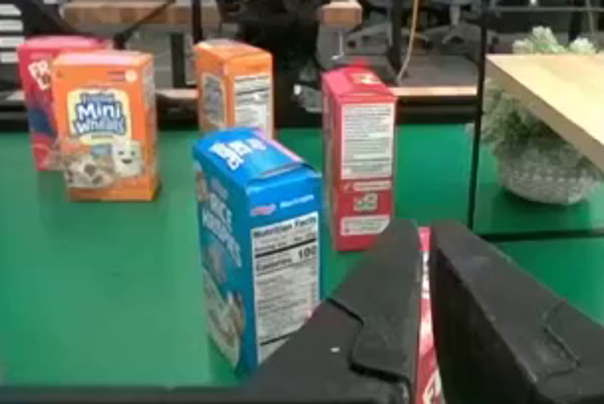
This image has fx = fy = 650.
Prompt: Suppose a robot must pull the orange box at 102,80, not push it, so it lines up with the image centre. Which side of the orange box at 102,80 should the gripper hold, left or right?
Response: right

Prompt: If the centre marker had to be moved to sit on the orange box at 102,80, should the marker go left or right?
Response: left

